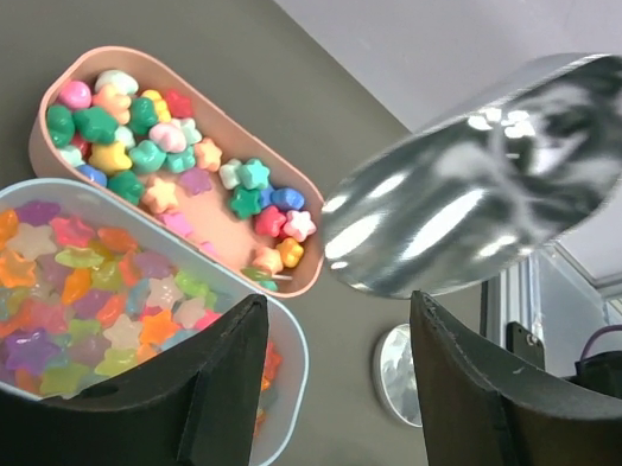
**right shift needed to reach the silver scoop?**
yep

**How far forward of the tool tip is the pink tray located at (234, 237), along the tool axis? I need it in centimeters.**
approximately 13.4 centimeters

**Along the gripper's forward direction, how far do the fingertips have left to the silver scoop? I need it in centimeters.**
approximately 3.4 centimeters

**Relative to the TCP, is the pink tray off to the right?**
nope

